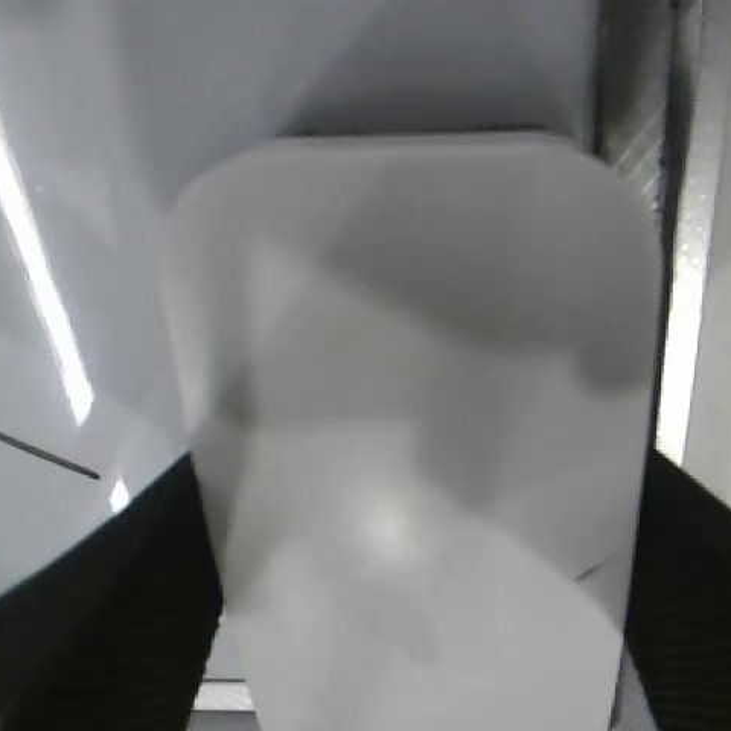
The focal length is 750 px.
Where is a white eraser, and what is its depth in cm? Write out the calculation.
Location: (422, 351)
Endpoints: (195, 431), (646, 431)
Size in the image = 646 − 195 = 451 px
True size ≈ 5.9 cm
Distance from the camera = focal length × true size / size in the image = 750 × 5.9 / 451 = 9.8 cm
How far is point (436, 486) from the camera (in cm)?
10.0
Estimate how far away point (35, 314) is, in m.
0.126
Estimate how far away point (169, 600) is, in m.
0.093
